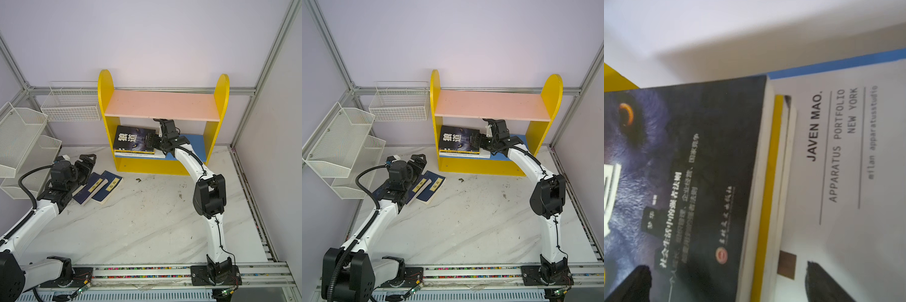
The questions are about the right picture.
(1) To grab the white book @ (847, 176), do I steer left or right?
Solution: right
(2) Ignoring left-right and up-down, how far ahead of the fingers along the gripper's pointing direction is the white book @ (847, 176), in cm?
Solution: roughly 3 centimetres
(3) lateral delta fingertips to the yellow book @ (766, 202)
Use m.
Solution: 0.02 metres right
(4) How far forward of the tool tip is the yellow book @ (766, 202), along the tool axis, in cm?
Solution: roughly 2 centimetres
